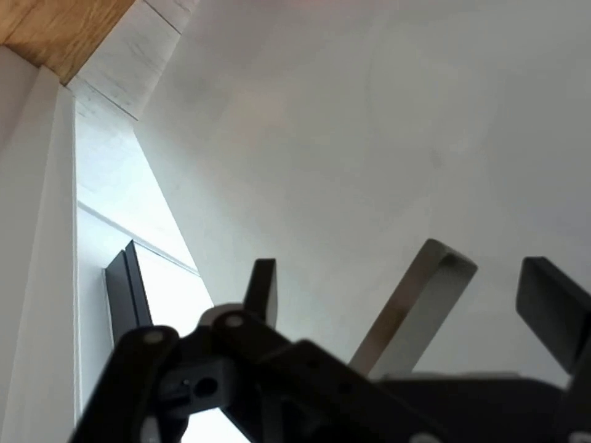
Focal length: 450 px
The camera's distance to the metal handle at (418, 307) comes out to 16.4 centimeters.
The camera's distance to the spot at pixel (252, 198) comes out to 42.7 centimeters.
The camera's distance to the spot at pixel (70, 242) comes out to 35.6 centimeters.
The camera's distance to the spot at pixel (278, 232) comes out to 37.3 centimeters.
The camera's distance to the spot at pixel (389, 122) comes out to 31.6 centimeters.
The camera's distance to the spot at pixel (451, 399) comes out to 8.8 centimeters.
